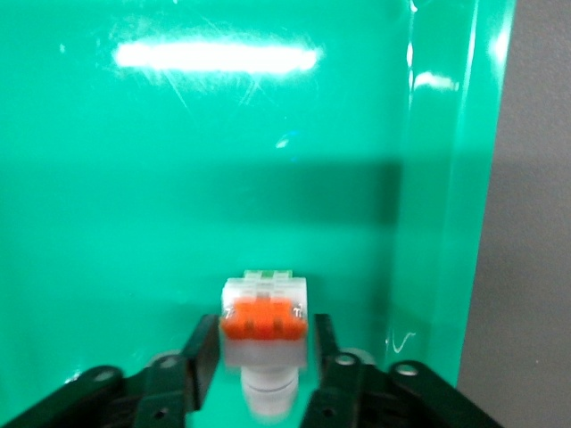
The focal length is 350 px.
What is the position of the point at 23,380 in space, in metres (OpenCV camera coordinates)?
(-0.151, 0.093, 0.196)

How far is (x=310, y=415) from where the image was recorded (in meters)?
0.084

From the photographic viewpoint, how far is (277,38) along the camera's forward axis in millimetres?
144

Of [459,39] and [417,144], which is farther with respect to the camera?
[417,144]

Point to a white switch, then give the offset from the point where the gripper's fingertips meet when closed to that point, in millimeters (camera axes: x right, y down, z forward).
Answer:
(265, 326), offset (1, -17, -20)

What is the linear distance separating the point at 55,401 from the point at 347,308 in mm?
124

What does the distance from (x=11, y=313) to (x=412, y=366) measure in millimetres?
204

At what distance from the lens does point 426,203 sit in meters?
0.145

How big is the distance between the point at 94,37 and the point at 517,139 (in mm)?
190

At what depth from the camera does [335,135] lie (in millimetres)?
154

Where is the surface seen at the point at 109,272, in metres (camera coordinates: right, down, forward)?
(-0.092, 0.028, 0.176)

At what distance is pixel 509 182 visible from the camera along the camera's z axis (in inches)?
6.18

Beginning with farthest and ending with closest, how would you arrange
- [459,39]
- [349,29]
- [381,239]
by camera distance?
[381,239] > [349,29] > [459,39]

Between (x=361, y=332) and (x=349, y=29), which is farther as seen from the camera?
(x=361, y=332)

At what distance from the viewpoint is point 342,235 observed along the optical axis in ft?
0.544

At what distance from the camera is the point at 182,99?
0.500 ft

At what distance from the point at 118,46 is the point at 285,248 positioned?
0.381 ft

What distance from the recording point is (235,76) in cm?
14.9
